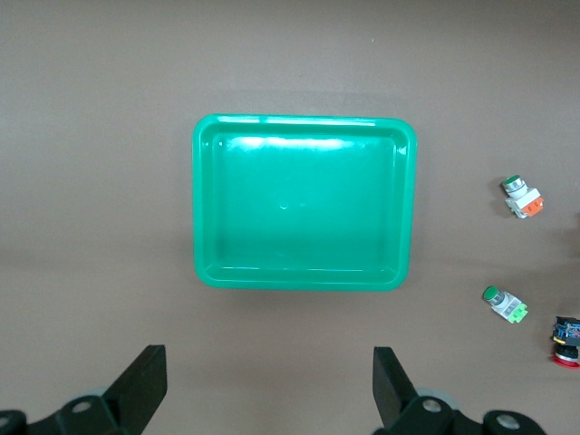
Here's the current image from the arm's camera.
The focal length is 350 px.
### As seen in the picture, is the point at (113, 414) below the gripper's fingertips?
Yes.

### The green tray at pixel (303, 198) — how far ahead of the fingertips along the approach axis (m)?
0.396 metres.

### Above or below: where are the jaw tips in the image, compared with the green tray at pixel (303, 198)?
Below.

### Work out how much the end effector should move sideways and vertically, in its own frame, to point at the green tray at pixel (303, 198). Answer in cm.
2.6 centimetres to the right, 6.3 centimetres up.

